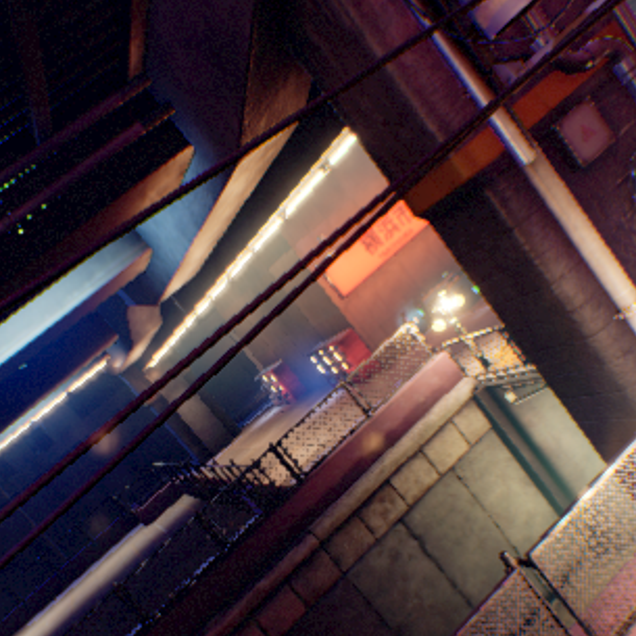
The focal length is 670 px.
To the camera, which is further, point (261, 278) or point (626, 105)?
point (261, 278)

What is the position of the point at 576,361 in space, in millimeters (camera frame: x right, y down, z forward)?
(3200, 632, 8734)

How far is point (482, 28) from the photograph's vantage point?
5.24 metres

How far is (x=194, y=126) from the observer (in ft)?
35.5

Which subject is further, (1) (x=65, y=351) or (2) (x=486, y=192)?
(1) (x=65, y=351)

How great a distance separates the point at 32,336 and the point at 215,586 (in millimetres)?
7191

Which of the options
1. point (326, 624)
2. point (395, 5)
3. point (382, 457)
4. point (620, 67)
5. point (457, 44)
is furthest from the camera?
point (382, 457)

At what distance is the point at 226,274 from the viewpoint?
18408 millimetres

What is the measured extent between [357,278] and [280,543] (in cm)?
1319

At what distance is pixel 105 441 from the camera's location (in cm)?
4531

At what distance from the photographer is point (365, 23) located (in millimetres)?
7986

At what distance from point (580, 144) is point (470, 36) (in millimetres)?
3199

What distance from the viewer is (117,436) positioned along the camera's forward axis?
45.9m

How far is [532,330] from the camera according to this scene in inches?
354

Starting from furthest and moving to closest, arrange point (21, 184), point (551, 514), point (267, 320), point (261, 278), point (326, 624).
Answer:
point (261, 278) > point (551, 514) > point (326, 624) > point (21, 184) > point (267, 320)

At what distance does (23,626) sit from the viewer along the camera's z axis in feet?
102

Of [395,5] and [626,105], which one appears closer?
[395,5]

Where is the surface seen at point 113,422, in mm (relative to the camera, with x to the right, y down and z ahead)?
(-827, 426, 2589)

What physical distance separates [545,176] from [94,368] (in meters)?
28.4

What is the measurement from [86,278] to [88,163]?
228 inches

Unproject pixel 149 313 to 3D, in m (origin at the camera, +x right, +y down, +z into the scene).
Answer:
(-6.24, -0.01, 24.34)

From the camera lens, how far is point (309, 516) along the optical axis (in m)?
16.0

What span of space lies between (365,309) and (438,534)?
1142cm
